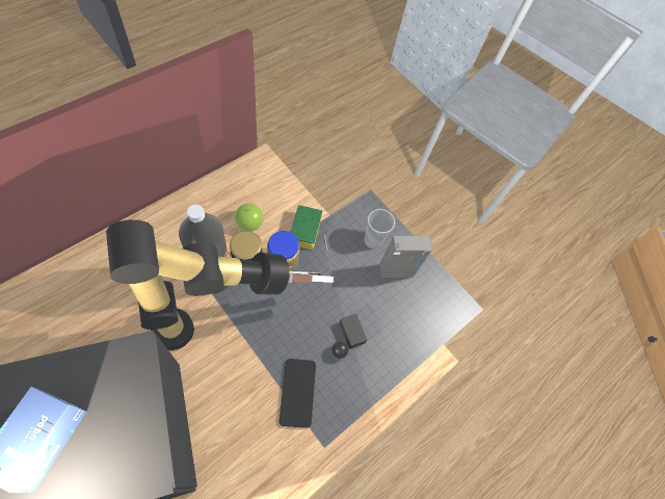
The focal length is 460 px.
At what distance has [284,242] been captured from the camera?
110.3 centimetres

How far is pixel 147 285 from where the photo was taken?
30.32 inches

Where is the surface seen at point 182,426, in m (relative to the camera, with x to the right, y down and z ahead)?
(-0.294, 0.347, 0.907)

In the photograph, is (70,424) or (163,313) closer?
(70,424)

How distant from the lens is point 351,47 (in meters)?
2.63

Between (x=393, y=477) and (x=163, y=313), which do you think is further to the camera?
(x=393, y=477)

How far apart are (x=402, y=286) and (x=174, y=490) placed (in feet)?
2.27

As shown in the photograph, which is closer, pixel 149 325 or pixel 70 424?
pixel 70 424

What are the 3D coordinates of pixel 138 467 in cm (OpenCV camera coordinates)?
(-30.5, 34.2, 73.0)

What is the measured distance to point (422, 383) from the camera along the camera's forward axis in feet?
3.57

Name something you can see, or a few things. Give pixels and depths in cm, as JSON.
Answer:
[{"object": "jar", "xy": [285, 246], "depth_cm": 109.8}, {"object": "phone", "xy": [297, 393], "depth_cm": 103.5}, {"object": "block", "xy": [352, 331], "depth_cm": 109.4}, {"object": "cup", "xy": [379, 224], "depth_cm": 121.2}]

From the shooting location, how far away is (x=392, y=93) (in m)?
2.50

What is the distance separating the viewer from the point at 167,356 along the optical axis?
908mm

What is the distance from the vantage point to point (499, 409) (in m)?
1.81

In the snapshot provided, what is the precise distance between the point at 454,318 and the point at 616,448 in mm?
1170

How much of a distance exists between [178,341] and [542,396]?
1.49m

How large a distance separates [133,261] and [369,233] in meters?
0.63

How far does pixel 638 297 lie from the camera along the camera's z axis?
201.8cm
